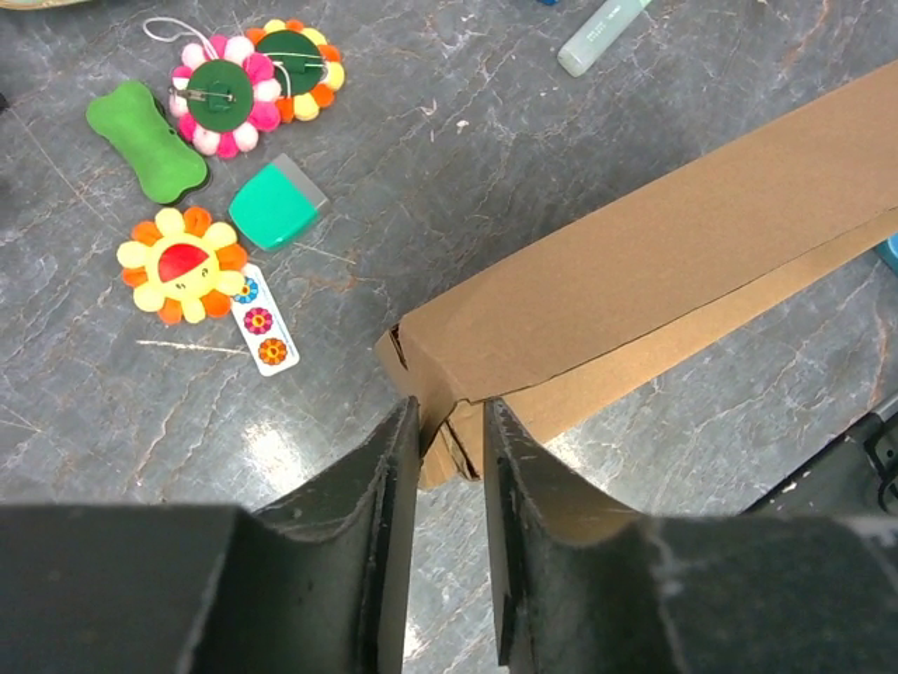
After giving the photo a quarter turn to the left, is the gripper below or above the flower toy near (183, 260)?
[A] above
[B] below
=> [A]
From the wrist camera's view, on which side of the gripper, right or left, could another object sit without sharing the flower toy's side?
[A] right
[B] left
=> [A]
